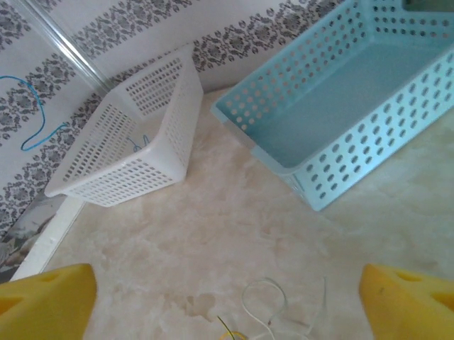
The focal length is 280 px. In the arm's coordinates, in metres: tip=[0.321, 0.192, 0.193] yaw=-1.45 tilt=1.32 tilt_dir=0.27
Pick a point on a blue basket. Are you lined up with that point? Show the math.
Blue basket: pixel (363, 81)
Where the gripper would land if lowered vertically: below the picture
Gap right in the picture ~ 0.130 m
Gap up in the picture ~ 0.331 m
Picture right, in the arm's axes = (cos(yaw), sin(yaw)) = (cos(-1.45), sin(-1.45)) = (0.121, -0.993)
Picture up, in the arm's axes = (-sin(yaw), cos(yaw)) = (0.993, 0.121)
Move = gap right * picture right + gap up * picture up = 0.130 * (0.121, -0.993) + 0.331 * (0.993, 0.121) = (0.344, -0.089) m
Target = tip + move = (0.321, 0.192) + (0.344, -0.089) = (0.665, 0.103) m
Length of the move = sqrt(0.344**2 + (-0.089)**2) = 0.355 m
Lined up (within 0.02 m)? 0.355 >= 0.02, so no
